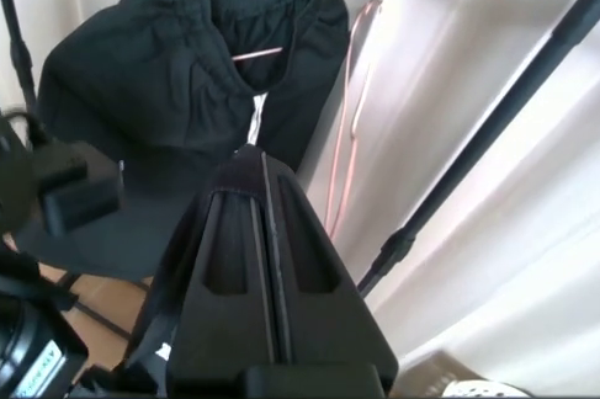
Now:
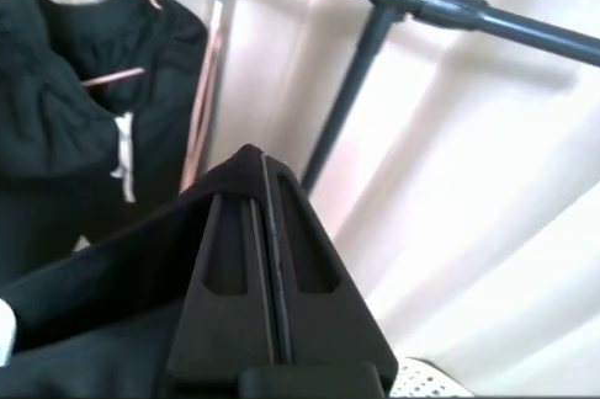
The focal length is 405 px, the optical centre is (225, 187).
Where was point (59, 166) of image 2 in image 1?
[195, 138]
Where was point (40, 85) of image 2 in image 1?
[193, 57]
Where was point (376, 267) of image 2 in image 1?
[490, 281]
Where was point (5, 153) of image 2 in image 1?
[153, 120]
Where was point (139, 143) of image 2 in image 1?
[266, 124]
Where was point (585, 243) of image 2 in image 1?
out of view
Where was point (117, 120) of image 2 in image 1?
[255, 98]
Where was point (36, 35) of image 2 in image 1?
[199, 7]
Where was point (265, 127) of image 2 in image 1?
[385, 121]
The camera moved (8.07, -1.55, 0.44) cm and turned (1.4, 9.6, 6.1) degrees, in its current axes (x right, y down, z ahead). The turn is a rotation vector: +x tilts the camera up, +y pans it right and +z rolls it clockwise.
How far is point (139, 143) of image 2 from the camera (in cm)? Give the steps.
In image 1: (266, 124)
Lens distortion: small
With the camera's turn undone = (266, 124) rotated by (-1.4, -9.6, -6.1) degrees = (192, 134)
Shift in x = 192 - 139 = 53 px
Pixels from centre = 192 - 225 = -33 px
Depth = (focal length × move right - pixels from centre × move ahead) / shift = (405 × 8.07 - (-33) × 0.44) / 53 = (3268.35 - (-14.52)) / 53 = 3282.87 / 53 = 61.9 cm
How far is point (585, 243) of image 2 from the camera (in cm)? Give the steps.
In image 1: out of view, so can't triangulate
Depth ≈ 66.4 cm
